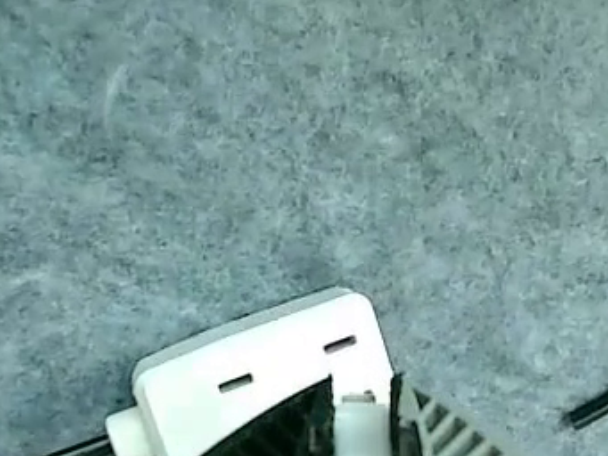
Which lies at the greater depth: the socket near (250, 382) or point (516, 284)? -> Point (516, 284) lies farther out.
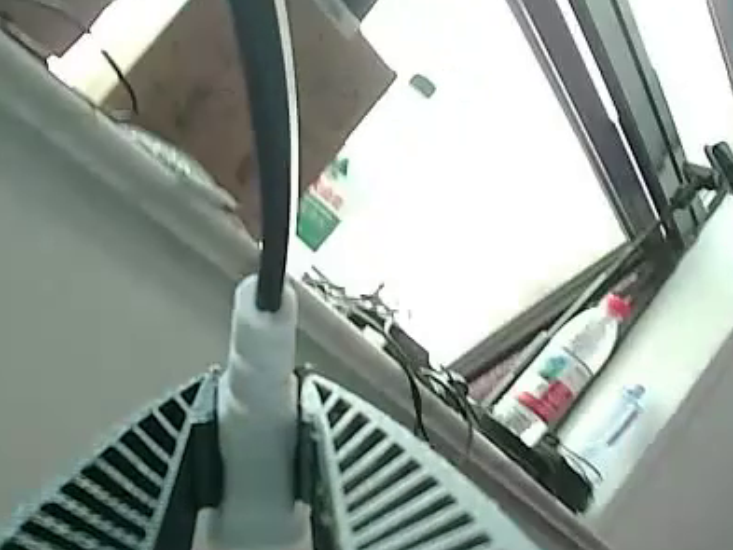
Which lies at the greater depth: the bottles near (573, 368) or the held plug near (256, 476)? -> The bottles lies farther out.
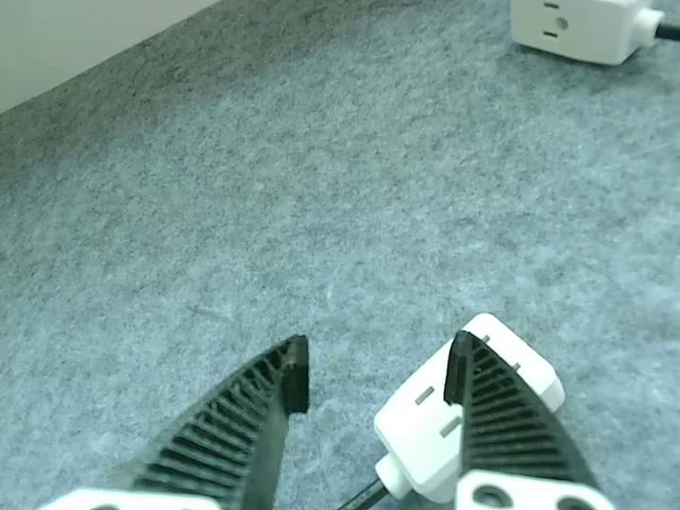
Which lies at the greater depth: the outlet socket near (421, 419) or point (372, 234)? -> Point (372, 234) lies farther out.
